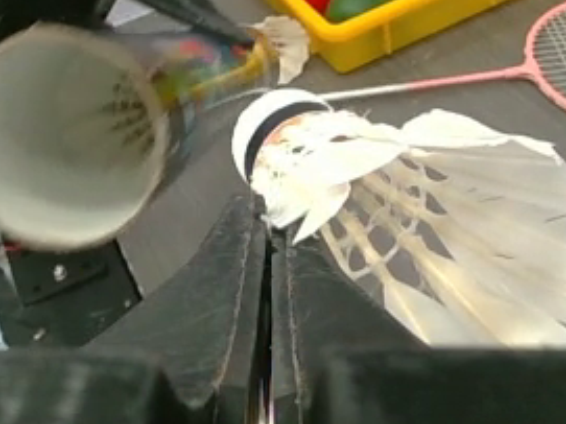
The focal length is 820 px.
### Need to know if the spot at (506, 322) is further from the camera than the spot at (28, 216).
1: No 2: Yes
1

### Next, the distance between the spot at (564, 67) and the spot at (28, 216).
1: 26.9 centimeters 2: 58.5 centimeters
2

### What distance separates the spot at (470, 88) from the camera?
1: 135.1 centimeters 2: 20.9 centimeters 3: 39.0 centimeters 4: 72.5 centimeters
4

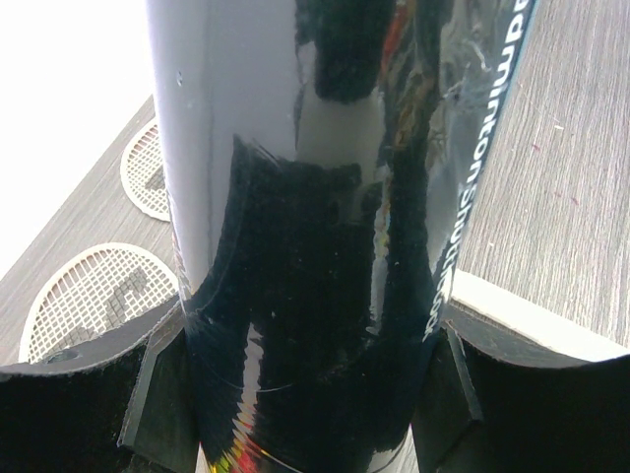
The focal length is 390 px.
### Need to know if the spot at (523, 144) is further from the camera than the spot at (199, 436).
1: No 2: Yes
2

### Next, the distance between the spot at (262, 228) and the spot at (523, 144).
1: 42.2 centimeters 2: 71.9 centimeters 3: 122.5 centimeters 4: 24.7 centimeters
1

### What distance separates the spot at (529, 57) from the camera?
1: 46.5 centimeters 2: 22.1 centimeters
1

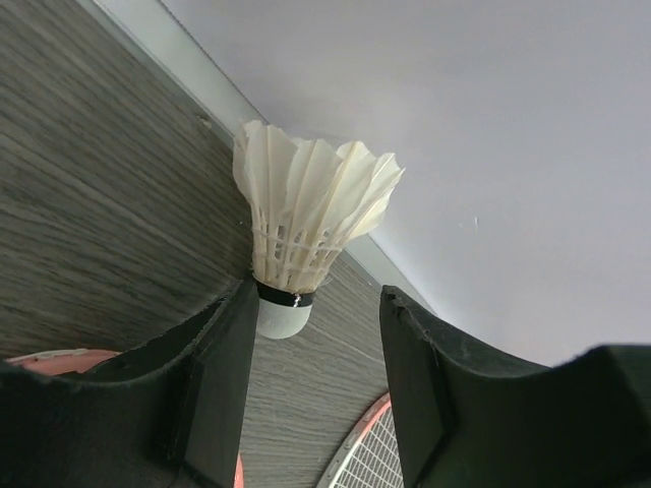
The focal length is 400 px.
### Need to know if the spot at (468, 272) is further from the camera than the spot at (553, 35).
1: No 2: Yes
2

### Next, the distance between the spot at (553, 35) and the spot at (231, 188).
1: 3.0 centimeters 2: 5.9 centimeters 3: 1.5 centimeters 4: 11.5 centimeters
4

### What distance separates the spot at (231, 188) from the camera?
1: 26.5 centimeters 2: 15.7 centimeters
2

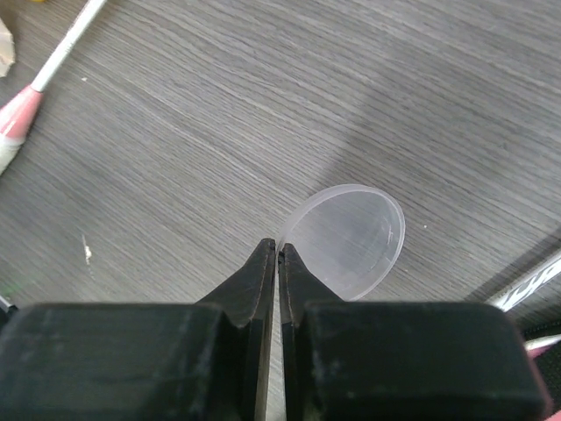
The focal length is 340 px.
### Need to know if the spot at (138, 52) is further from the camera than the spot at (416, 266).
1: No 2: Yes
2

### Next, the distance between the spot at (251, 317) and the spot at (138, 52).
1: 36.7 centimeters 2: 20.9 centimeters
2

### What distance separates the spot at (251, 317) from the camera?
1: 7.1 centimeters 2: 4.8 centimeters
1

